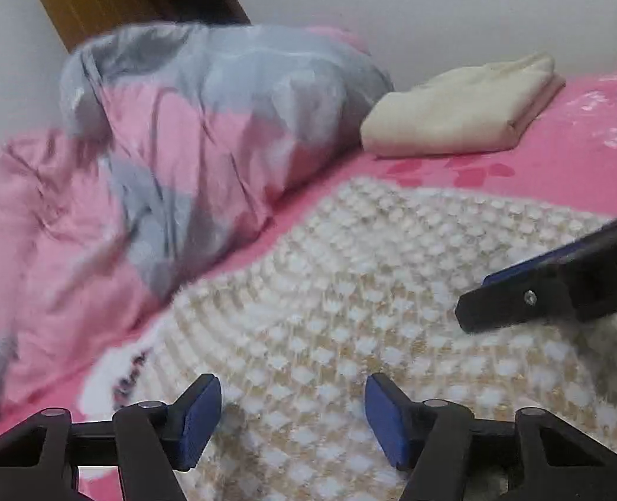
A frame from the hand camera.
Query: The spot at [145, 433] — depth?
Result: About 8.5 centimeters.
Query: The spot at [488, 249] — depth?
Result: About 20.5 centimeters.
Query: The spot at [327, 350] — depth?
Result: About 16.2 centimeters.
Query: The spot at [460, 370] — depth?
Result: About 14.5 centimeters.
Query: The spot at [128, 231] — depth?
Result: About 54.4 centimeters.
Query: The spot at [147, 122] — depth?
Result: About 61.5 centimeters.
